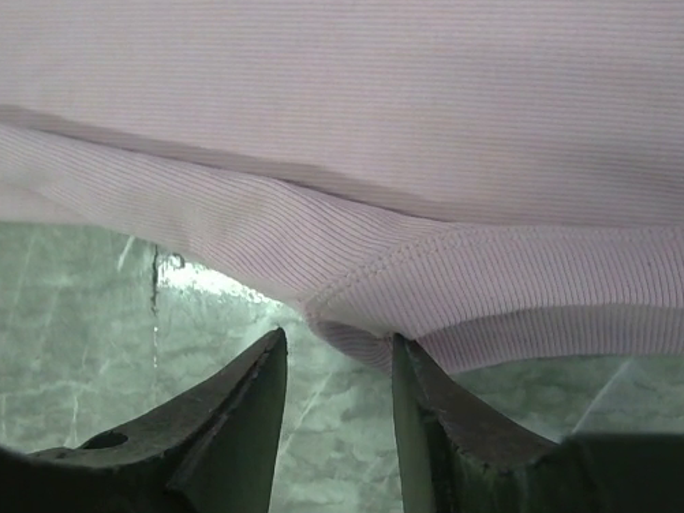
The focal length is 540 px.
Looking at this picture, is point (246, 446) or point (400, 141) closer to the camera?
point (246, 446)

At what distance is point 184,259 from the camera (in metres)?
0.183

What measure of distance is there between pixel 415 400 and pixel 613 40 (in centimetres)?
10.8

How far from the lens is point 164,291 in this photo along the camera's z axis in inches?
7.35

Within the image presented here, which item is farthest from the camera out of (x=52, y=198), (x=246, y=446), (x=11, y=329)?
(x=11, y=329)

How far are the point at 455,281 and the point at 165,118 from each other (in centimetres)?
10.5

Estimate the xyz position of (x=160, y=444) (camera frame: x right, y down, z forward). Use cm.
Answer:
(-2.5, 2.6, 7.4)

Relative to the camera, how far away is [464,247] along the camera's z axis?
5.73 inches

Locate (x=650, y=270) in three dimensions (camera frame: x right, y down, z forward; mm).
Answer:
(79, 4, 135)

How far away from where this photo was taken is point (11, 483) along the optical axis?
3.9 cm

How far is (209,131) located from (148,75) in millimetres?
26

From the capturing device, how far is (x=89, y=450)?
7.0cm

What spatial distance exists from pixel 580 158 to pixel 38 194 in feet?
0.562

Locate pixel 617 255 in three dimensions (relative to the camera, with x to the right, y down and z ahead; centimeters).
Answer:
(7.2, 0.0, 13.7)

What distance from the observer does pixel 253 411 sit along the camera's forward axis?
106mm

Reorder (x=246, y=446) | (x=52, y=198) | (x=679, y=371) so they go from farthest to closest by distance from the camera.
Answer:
(x=52, y=198)
(x=679, y=371)
(x=246, y=446)

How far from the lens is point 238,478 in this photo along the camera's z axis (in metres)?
0.093

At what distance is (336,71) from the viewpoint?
0.157 m

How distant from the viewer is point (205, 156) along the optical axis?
0.174 meters

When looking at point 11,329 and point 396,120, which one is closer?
point 396,120

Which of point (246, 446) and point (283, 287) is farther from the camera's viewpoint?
point (283, 287)

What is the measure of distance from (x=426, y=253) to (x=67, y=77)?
131 millimetres

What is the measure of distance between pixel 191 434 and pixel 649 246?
0.121 meters
